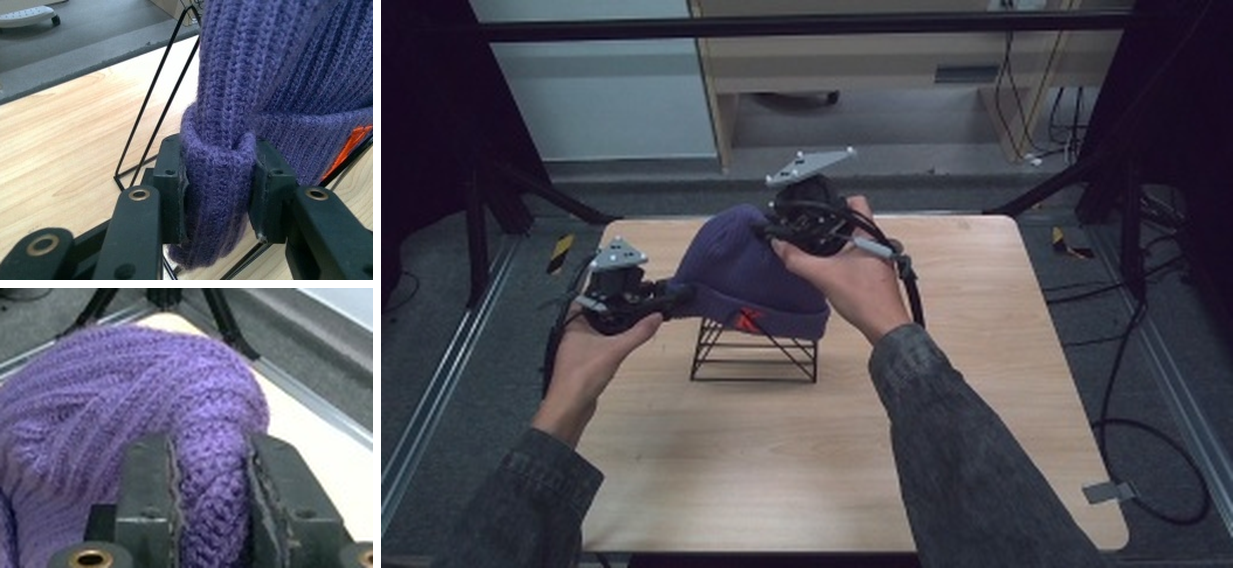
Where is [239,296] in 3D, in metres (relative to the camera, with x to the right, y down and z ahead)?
(0.166, -0.419, 1.729)

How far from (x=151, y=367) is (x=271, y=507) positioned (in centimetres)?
6.7

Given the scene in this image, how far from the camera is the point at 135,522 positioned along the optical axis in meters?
0.076

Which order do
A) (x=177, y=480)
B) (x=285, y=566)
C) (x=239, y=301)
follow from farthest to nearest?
(x=239, y=301)
(x=177, y=480)
(x=285, y=566)

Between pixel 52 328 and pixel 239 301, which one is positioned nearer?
pixel 52 328

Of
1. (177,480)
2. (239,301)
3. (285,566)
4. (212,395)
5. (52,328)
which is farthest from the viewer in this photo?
(239,301)

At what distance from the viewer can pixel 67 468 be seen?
15.3cm

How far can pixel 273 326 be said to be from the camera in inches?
64.49

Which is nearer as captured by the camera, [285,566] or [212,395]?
[285,566]

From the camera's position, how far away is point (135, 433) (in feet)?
0.434

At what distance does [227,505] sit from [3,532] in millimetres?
113

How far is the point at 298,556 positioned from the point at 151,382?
2.83 inches

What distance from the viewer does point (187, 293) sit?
5.747 feet

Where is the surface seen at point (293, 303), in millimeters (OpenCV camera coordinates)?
(328, -383, 1679)

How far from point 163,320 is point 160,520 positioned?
551 mm

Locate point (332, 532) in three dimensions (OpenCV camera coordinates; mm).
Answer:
(21, 15, 76)

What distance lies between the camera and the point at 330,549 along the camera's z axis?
7.6 cm

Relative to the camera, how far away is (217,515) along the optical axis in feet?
0.307

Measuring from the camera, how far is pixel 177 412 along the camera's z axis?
0.125 metres

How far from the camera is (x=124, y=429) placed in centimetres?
13.5

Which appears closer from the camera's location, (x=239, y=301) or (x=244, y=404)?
(x=244, y=404)

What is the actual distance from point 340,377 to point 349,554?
1.487 meters

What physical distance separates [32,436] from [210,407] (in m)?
0.066
